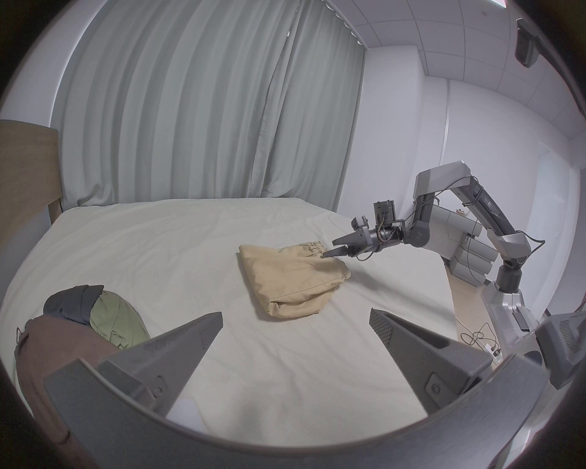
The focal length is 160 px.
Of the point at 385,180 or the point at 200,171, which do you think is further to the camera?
the point at 385,180

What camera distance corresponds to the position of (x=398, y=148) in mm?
1617

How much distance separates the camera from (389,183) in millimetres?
1808

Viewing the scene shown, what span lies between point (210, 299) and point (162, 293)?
0.107 meters

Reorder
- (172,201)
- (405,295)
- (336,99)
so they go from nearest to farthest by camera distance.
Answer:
(405,295), (172,201), (336,99)

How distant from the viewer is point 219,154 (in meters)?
1.003

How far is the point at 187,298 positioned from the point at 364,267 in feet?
1.741

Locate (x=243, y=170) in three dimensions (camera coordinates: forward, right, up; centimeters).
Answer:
(122.4, -40.5, 53.3)

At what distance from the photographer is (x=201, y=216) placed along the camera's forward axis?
0.702m

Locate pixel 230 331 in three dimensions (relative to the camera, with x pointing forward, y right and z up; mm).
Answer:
(237, -107, -166)

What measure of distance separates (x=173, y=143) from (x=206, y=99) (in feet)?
1.204

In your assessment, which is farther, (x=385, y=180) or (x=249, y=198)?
(x=385, y=180)

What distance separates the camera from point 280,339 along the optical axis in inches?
9.73

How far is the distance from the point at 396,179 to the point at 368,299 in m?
1.987

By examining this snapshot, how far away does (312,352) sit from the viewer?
0.763 ft

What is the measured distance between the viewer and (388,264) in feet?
1.912

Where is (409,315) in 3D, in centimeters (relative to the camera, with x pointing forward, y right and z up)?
(33.2, 31.0, -21.4)

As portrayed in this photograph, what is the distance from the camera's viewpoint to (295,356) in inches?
8.68

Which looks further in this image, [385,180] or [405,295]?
[385,180]

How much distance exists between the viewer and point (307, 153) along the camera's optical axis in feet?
5.089

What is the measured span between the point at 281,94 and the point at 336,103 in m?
0.832

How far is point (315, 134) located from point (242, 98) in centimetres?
84.2

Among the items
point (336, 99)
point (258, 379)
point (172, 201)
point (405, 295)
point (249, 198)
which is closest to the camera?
point (258, 379)
